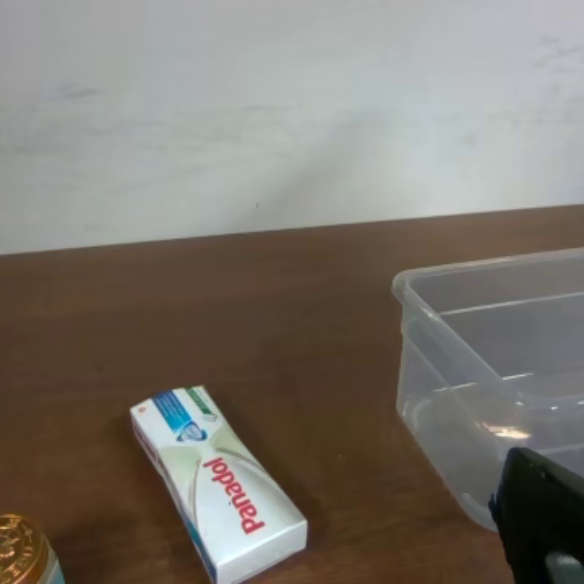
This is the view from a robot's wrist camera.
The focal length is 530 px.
Prompt: Relative to the hand, does the gold-capped jar fall on the left or right?
Response: left

Prompt: Please tell me the depth of the gold-capped jar as seen from the camera.
Response: around 210mm

